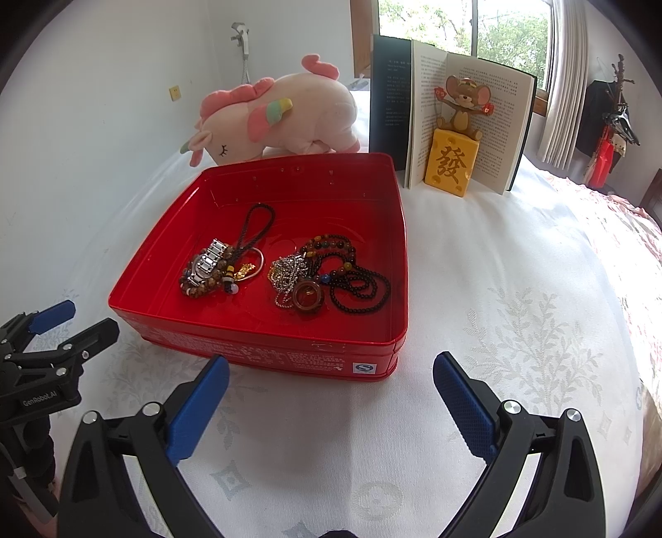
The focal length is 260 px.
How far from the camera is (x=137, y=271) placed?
20.3cm

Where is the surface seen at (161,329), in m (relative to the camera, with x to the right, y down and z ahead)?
(-0.131, 0.037, 0.165)

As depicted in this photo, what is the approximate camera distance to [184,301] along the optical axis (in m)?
0.241

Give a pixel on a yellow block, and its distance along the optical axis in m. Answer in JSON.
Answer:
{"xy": [453, 164], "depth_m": 0.296}

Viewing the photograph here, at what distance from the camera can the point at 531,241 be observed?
0.250 metres

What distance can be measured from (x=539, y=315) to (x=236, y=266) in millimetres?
323

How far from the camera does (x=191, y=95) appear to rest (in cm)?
109.1

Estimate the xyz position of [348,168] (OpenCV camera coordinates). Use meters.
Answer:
(0.022, -0.136, 0.282)

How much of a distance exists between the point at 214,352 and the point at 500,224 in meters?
0.352

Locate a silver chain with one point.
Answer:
(290, 275)

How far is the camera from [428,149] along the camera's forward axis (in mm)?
304

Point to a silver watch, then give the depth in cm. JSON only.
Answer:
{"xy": [209, 261], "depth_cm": 24.3}

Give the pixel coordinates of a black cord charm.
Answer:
[248,236]

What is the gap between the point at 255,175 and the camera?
0.992 feet

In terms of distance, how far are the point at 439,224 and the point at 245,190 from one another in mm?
257

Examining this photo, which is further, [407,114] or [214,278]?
[407,114]

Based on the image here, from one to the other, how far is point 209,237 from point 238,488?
0.286m

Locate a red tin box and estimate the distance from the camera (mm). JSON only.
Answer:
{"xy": [265, 352], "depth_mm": 156}

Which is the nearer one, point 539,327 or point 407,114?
point 539,327

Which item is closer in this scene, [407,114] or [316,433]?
[316,433]

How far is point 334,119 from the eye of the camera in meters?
0.353

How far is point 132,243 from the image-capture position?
0.328 metres

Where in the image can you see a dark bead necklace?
(360, 286)
